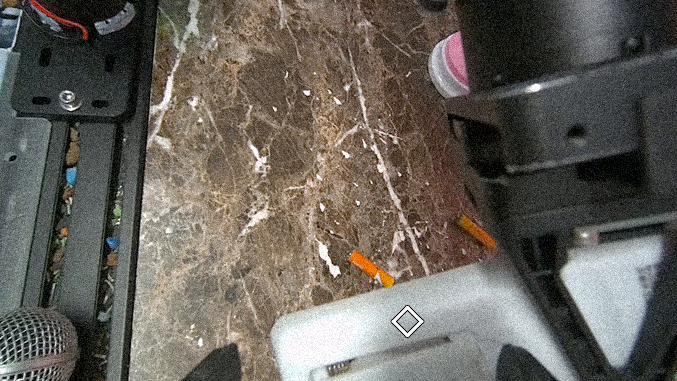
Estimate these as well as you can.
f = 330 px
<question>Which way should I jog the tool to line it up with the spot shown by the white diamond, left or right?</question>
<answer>Aligning the TCP with the spot shown by the white diamond requires a shift to the right.</answer>
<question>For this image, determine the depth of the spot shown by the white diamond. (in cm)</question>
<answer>The depth of the spot shown by the white diamond is 11.1cm.</answer>
